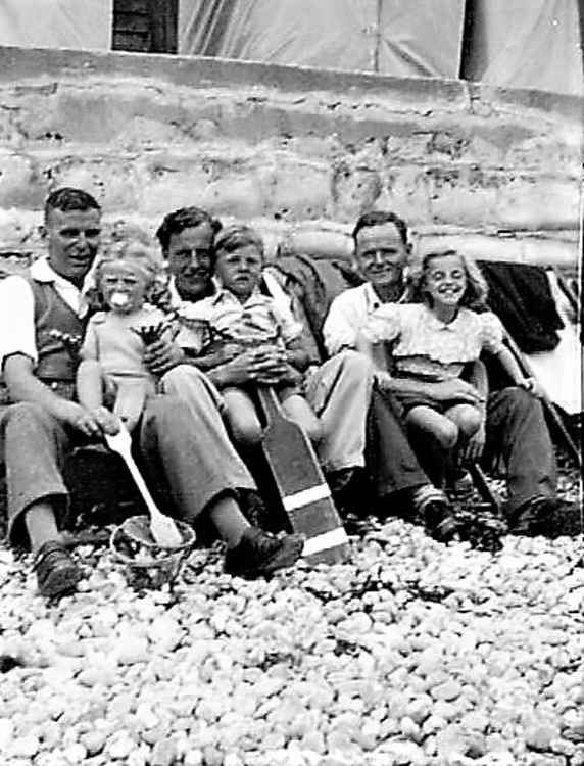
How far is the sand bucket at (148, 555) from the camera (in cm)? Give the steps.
Edge pixels: (109, 542), (195, 542)
True span ≈ 21.9 cm
Span in pixels = 195 - 109 = 86 px
Focal length ≈ 1570 px
Distance = focal length * true span / span in pixels = 1570 * 21.9 / 86 = 399.8 cm
